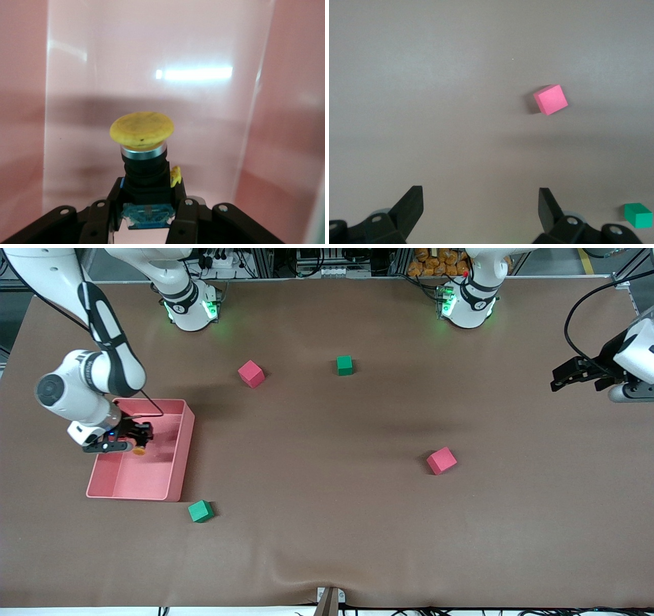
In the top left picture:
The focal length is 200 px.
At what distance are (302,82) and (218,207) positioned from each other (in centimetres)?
10.5

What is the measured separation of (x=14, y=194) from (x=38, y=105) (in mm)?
89

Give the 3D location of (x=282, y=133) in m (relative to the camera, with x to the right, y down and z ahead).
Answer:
(0.092, 0.008, 0.150)

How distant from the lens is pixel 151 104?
0.203 metres

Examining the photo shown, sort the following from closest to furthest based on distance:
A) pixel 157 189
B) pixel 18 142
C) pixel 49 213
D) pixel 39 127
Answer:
pixel 49 213 < pixel 157 189 < pixel 18 142 < pixel 39 127

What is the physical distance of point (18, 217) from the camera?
196 millimetres

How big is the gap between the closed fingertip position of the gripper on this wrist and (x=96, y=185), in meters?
0.086

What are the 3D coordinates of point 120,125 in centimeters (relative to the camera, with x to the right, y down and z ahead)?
(-2.8, 0.2, 12.9)

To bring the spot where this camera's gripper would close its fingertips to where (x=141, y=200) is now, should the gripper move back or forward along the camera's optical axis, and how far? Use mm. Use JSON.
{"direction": "back", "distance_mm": 35}

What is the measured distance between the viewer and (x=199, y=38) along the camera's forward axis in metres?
0.192

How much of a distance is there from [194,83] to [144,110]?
0.058 meters

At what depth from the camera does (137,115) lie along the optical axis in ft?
0.464

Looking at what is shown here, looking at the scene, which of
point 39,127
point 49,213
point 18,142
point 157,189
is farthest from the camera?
point 39,127

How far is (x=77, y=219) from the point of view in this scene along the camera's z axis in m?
0.106

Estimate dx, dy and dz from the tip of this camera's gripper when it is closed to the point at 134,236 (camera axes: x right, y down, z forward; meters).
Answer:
(-0.023, 0.072, 0.063)

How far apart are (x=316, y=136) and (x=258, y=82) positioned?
0.289ft

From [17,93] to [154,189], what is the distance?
0.494 ft

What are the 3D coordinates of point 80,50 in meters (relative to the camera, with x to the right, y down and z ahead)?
(-0.084, -0.073, 0.197)

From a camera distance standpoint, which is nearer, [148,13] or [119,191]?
[119,191]

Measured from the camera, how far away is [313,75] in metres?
0.128

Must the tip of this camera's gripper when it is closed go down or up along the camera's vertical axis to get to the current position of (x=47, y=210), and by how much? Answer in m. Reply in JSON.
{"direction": "down", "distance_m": 0.042}

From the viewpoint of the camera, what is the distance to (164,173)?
13.3cm

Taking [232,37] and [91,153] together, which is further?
[91,153]

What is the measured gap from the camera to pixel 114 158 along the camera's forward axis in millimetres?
213

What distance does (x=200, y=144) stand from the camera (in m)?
0.208

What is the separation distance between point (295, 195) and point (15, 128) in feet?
0.767

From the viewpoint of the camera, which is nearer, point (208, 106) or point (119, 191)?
point (119, 191)
